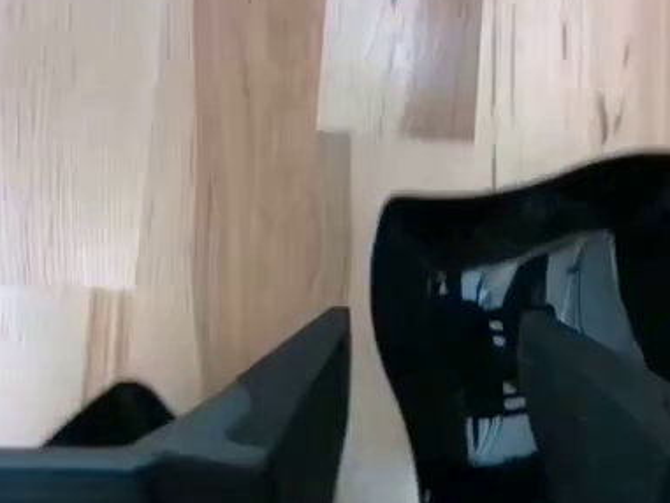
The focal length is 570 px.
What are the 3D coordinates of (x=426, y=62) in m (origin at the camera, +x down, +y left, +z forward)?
(-0.061, -0.030, 0.181)

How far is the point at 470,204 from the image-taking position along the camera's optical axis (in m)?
0.158

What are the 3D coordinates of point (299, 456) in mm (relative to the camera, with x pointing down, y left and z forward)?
(23, 4, 66)

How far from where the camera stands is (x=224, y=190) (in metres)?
0.182

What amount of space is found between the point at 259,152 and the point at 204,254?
3.6 centimetres

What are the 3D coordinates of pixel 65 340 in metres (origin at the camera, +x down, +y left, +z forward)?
(0.027, 0.081, 0.182)

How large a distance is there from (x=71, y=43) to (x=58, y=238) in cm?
6.1

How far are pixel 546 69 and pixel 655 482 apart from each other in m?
0.151

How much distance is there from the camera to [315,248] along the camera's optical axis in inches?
7.12

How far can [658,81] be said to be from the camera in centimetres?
17.9

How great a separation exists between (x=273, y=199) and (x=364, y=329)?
0.050 m

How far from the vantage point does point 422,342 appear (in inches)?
6.17

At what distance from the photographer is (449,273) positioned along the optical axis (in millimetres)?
155

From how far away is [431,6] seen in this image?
0.181 meters

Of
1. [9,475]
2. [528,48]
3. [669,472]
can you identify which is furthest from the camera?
[528,48]

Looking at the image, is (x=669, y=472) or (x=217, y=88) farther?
(x=217, y=88)

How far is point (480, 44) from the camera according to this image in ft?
0.593

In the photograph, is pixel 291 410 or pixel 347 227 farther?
pixel 347 227

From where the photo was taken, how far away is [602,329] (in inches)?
5.84

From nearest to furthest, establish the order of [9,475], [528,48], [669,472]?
[9,475]
[669,472]
[528,48]

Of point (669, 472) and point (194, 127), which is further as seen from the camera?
point (194, 127)

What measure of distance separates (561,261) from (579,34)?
0.083 metres
